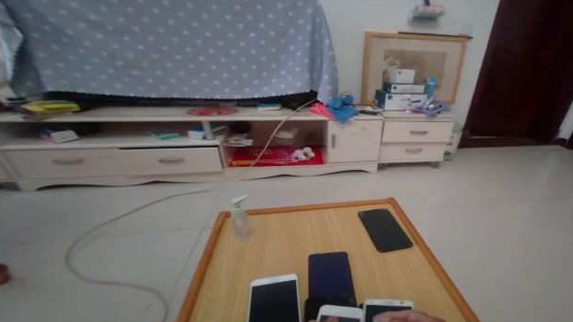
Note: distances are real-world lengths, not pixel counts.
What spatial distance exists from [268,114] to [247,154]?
43.1 centimetres

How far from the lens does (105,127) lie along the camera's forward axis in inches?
74.46

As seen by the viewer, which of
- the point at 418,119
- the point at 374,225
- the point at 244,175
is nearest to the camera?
the point at 374,225

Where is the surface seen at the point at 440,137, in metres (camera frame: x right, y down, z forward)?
(0.943, -0.191, 1.686)

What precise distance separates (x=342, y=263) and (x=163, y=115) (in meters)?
1.557

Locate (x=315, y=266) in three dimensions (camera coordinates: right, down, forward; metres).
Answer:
(0.055, 0.259, 0.570)

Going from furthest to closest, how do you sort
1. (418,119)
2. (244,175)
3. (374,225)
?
(244,175) > (418,119) > (374,225)

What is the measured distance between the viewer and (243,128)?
203.5 cm

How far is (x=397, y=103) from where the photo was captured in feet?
5.497

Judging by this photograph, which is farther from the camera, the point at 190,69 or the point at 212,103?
the point at 212,103

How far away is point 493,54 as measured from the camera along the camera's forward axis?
180.2 cm

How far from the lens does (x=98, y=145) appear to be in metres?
1.950

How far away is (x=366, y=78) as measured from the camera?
73.98 inches

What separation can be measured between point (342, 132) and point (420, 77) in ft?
2.592

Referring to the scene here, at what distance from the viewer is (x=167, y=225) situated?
1.630 metres

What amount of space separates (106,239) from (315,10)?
1675mm

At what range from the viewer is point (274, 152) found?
2.038 m

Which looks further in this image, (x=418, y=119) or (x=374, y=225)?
(x=418, y=119)

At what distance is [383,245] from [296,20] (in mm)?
1477

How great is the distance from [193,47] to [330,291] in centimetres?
162.4

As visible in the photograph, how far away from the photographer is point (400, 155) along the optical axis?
70.40 inches

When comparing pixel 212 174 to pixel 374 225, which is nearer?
pixel 374 225

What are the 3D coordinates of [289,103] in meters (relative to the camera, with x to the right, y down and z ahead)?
(0.020, -0.468, 1.863)
